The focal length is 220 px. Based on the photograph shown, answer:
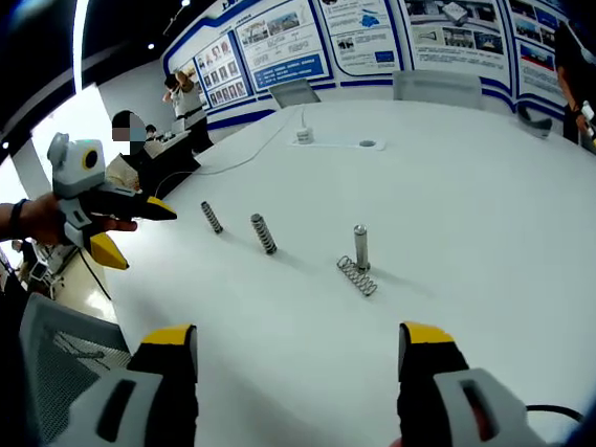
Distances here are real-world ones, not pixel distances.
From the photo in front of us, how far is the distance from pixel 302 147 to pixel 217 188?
24.4cm

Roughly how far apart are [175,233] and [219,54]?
334.3 centimetres

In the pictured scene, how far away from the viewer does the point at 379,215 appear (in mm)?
286

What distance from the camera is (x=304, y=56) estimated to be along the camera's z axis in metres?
1.908

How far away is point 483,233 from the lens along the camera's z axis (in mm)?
207

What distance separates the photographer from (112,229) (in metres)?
0.218

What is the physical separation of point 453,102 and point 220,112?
11.556 ft

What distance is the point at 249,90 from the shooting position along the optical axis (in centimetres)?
263.7

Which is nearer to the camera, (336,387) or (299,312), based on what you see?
(336,387)

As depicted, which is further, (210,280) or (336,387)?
(210,280)

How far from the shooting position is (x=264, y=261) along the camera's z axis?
27.5cm

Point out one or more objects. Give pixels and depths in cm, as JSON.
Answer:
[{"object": "loose spring", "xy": [357, 274], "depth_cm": 22.3}]

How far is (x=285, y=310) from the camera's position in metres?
0.213

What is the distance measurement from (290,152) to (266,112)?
264.1 centimetres

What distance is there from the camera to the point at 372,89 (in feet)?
5.945

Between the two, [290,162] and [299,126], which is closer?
[290,162]

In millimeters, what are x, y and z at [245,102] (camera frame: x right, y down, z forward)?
(-769, -1783, 2822)

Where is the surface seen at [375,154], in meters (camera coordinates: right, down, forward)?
(0.163, -0.145, 0.428)
